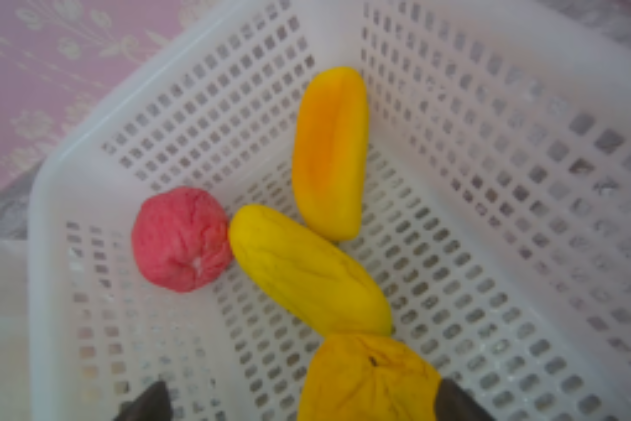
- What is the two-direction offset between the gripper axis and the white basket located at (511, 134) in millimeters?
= 100 right, 64 up
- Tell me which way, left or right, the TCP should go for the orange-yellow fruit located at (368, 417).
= right
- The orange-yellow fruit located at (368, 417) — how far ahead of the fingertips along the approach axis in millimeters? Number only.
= 12
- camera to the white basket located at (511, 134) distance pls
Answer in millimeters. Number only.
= 135
